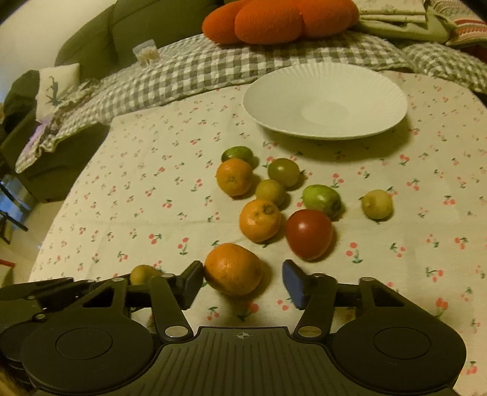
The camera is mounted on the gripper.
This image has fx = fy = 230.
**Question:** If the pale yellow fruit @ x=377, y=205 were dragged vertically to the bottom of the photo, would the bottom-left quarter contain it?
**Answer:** No

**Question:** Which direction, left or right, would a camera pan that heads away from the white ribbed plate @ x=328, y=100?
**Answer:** Left

